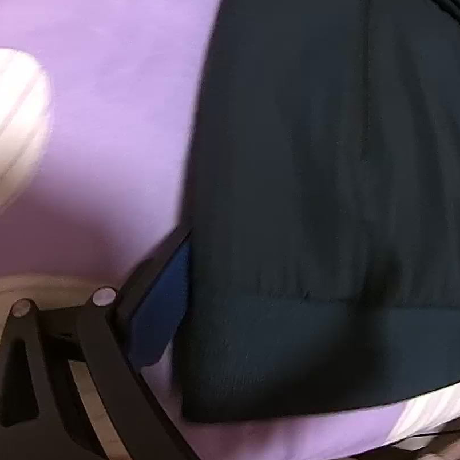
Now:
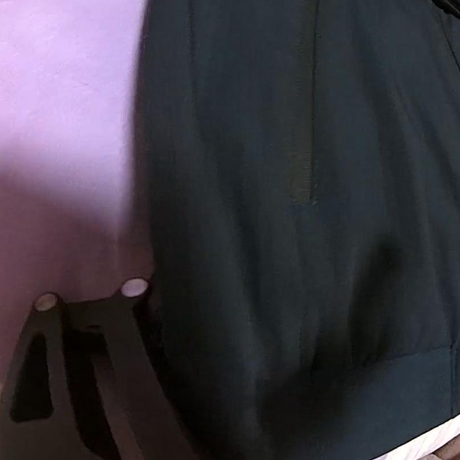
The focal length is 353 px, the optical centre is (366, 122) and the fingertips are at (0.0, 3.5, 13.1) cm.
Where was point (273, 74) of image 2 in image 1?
[334, 63]
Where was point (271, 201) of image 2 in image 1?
[333, 152]
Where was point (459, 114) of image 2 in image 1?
out of view
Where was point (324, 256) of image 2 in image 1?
[371, 202]
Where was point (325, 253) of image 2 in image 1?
[372, 200]
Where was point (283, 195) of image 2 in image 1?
[342, 147]
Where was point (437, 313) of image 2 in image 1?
[457, 275]
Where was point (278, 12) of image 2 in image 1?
[338, 16]
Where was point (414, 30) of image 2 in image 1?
[445, 46]
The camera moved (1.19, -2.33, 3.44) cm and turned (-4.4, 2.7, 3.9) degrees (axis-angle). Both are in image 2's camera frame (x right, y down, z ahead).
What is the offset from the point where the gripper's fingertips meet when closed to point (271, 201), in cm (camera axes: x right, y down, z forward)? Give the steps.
Same point in image 1: (333, 152)
Lens distortion: small
Corrected for the turn = (333, 152) rotated by (4.4, -2.7, -3.9) degrees = (317, 128)
Parallax in y = 128 - 201 = -73 px
Pixels from centre = 128 - 122 = 6 px
Depth = (focal length * move down - pixels from centre * move ahead) / parallax = (353 * (-2.33) - 6 * 3.44) / (-73) = (-822.49 - 20.64) / (-73) = -843.13 / (-73) = 11.5 cm
Right of the camera ~ -3.2 cm
Down from the camera ~ 2.7 cm
From the fingertips = (right, down, depth) - fingertips = (-3.2, 2.7, 11.5) - (0.0, 3.5, 13.1) = (-3.2, -0.8, -1.6) cm
Between the fingers? maybe
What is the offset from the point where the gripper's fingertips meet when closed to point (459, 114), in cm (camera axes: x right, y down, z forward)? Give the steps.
Same point in image 1: out of view, so can't triangulate
Estimated depth ~ 24.2 cm
Right of the camera ~ 6.6 cm
Down from the camera ~ -0.6 cm
From the fingertips = (right, down, depth) - fingertips = (6.6, -0.6, 24.2) - (0.0, 3.5, 13.1) = (6.6, -4.1, 11.1) cm
Between the fingers? no
